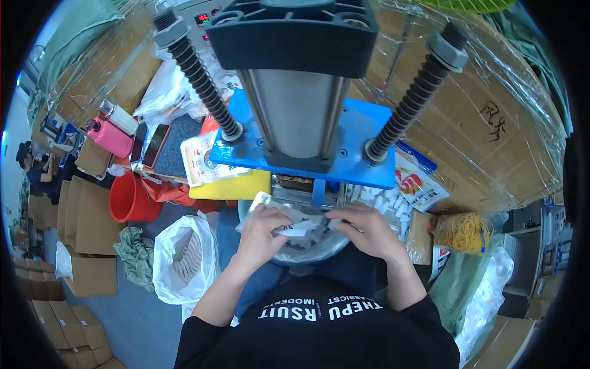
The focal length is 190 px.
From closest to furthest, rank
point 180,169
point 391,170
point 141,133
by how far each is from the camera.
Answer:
point 391,170 → point 180,169 → point 141,133

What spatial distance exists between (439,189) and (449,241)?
11.4cm

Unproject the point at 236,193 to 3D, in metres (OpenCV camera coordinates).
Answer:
(-0.127, 0.029, 0.430)

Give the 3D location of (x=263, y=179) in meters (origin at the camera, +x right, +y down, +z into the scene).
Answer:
(-0.062, -0.003, 0.430)

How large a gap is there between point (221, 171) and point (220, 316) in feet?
1.06

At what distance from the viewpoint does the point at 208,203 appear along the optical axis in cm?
93.9

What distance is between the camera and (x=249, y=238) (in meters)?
0.29

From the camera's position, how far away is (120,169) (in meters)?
0.86

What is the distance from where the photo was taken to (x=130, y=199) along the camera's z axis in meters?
0.88

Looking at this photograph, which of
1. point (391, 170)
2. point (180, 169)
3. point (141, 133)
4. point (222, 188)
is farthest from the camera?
point (141, 133)

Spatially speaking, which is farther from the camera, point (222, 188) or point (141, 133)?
point (141, 133)

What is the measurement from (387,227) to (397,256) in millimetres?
56

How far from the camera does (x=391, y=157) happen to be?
0.21m

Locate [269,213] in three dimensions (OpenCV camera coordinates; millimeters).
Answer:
(-35, 54, 317)

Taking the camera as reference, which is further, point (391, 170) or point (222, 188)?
point (222, 188)

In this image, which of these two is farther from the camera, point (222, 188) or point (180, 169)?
point (180, 169)

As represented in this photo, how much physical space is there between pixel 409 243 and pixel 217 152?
429 millimetres

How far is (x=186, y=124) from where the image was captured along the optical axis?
1.746 ft

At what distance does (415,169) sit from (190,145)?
495mm

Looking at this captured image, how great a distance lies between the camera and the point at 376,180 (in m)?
0.21

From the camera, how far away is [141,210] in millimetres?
914

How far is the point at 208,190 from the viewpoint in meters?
0.43

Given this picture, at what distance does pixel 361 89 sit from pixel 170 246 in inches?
35.24
